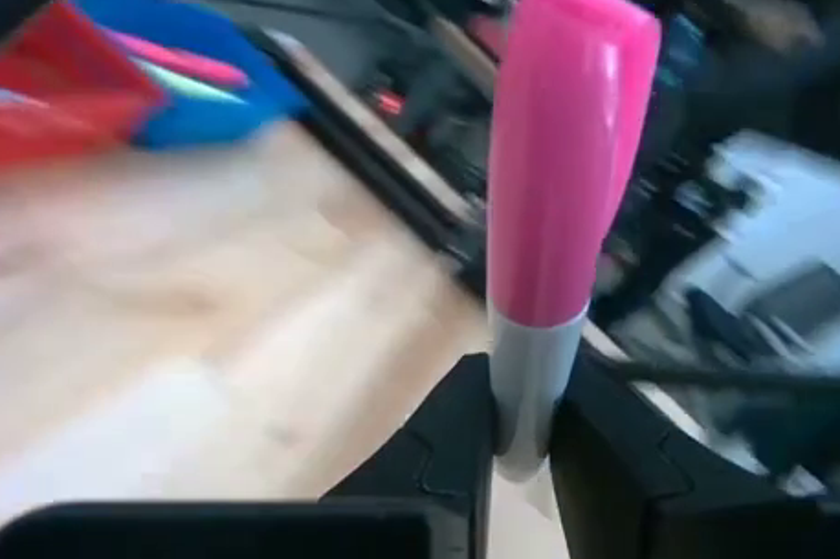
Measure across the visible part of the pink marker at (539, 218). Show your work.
Actual size ≈ 1.4 cm
Edge pixels: (486, 207), (606, 234)
Apparent size = √((606 − 486)² + (234 − 207)²) = 123 px
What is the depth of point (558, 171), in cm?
6.2
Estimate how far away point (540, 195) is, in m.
0.064
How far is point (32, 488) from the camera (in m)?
0.225
